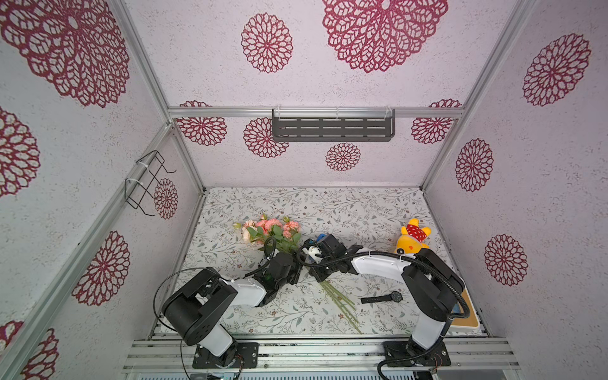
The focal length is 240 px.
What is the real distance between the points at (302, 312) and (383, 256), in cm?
41.3
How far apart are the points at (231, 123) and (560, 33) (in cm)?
105.4
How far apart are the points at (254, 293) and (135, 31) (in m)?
0.889
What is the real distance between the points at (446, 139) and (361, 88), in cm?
47.1
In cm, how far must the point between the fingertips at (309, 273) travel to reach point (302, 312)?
14.3
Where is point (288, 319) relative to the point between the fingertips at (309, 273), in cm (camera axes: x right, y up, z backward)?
-7.4, -14.2, 7.7
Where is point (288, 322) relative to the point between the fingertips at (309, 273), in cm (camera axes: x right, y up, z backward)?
-7.3, -14.9, 8.9
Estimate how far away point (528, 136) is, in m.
0.714
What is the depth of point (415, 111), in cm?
93.3
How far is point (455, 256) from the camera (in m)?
1.037
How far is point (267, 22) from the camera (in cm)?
73.7
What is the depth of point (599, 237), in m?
0.542
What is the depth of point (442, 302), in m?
0.476
